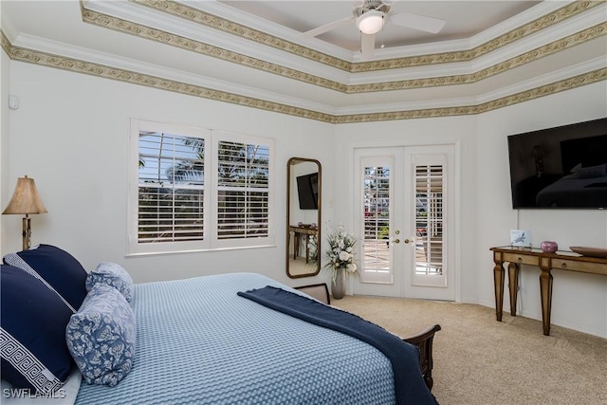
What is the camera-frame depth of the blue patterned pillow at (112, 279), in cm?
202.1
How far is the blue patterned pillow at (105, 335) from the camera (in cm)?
118.8
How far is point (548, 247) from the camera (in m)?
3.28
